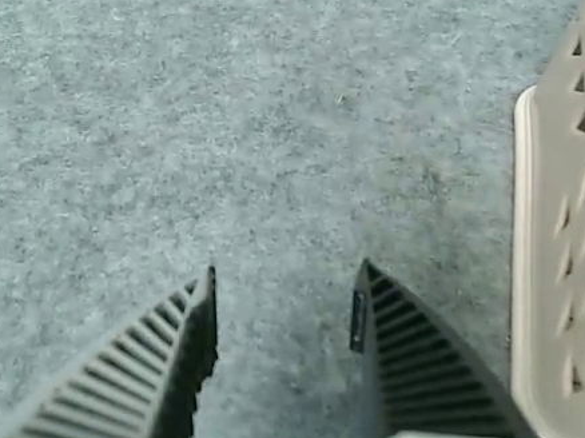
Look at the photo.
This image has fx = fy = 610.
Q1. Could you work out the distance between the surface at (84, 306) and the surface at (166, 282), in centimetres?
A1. They're about 2.4 centimetres apart.

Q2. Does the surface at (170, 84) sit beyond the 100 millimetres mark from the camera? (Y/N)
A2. Y

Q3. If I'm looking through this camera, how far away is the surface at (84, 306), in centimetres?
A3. That's 17.2 centimetres.

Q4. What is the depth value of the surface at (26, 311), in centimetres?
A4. The surface at (26, 311) sits about 17.0 centimetres away.

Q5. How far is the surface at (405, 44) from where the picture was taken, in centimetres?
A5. That's 22.5 centimetres.

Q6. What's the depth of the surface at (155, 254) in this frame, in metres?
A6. Its depth is about 0.181 metres.

